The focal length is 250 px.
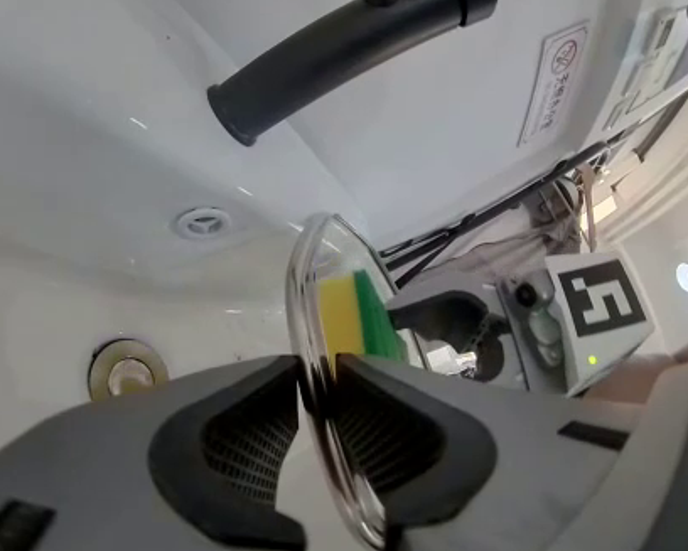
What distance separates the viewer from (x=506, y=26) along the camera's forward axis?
19.0 cm

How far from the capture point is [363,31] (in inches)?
3.67

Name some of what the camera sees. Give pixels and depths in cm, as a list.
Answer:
- drain (125,373): 12.9 cm
- black faucet (365,32): 9.4 cm

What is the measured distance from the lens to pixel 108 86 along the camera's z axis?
1.99 inches

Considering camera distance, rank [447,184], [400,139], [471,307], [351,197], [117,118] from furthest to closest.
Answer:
[447,184], [351,197], [400,139], [471,307], [117,118]

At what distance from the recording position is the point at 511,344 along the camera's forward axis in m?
0.18

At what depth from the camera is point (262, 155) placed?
15.1cm

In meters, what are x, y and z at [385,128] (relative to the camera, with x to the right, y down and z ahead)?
(0.057, -0.184, 0.291)

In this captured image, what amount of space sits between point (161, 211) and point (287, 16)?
17.4 cm

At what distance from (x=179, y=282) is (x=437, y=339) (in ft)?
0.76

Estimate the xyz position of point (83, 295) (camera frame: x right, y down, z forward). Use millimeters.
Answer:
(-154, 20, 110)

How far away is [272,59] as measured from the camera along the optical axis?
10.2cm

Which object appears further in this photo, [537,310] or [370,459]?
[537,310]

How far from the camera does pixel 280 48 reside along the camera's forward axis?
100 millimetres

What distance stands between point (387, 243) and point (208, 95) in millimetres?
542

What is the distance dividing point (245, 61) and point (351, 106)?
12.9 centimetres

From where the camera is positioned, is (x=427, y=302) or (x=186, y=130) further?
(x=427, y=302)

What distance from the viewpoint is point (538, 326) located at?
17.1 cm
